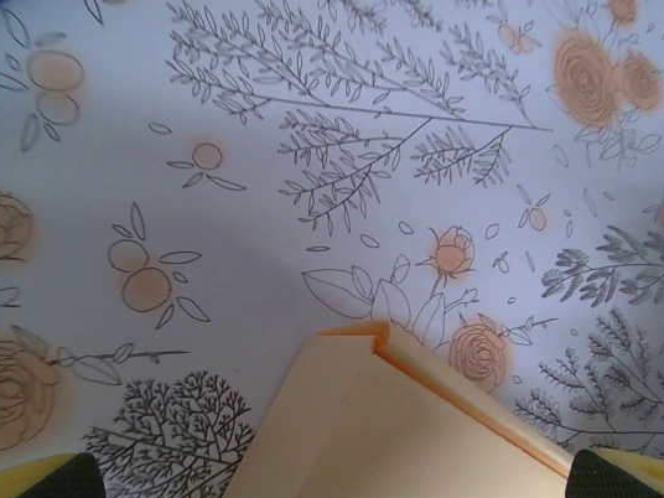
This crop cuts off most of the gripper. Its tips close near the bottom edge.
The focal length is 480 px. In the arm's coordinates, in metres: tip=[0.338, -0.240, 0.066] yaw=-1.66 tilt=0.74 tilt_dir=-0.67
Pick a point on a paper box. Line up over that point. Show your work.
Paper box: pixel (420, 483)
Where the gripper would land: (327, 472)
Error right in the image ≈ 0.022 m
Error up in the image ≈ -0.004 m
Image right, in the arm's axes = (cos(yaw), sin(yaw)) = (cos(-1.66), sin(-1.66)) = (-0.089, -0.996)
Image up, in the arm's axes = (-sin(yaw), cos(yaw)) = (0.996, -0.089)
Move = error right × image right + error up × image up = 0.022 × (-0.089, -0.996) + (-0.004) × (0.996, -0.089) = (-0.006, -0.022) m
Goal = tip + move = (0.338, -0.240) + (-0.006, -0.022) = (0.332, -0.262) m
Length of the move = √((-0.006)² + (-0.022)²) = 0.023 m
Lined up before moving (within 0.02 m)? 0.023 ≥ 0.02, so no
